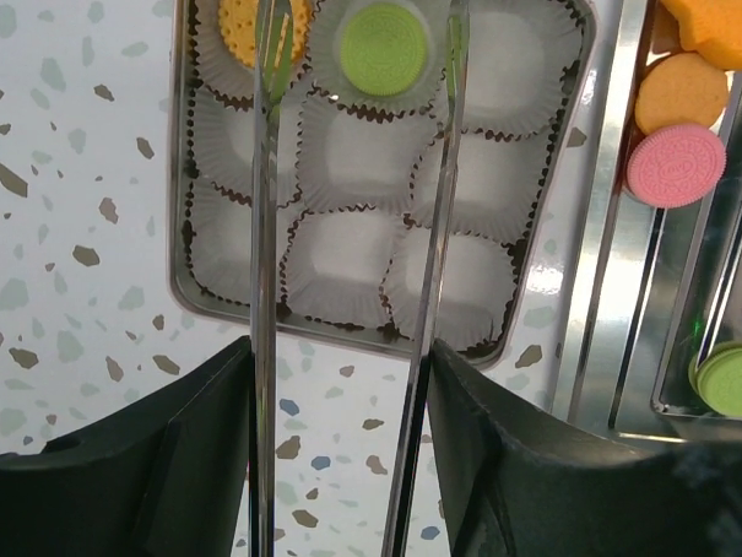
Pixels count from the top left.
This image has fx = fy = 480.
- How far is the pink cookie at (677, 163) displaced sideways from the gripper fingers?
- 168 millimetres right
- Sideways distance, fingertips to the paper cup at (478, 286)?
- 74 millimetres right
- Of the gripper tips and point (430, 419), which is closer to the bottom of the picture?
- point (430, 419)
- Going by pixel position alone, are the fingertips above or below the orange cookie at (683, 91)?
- below
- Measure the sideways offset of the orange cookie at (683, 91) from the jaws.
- 167 millimetres right
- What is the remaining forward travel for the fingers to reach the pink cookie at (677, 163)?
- around 119 millimetres
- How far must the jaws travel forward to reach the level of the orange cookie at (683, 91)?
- around 141 millimetres
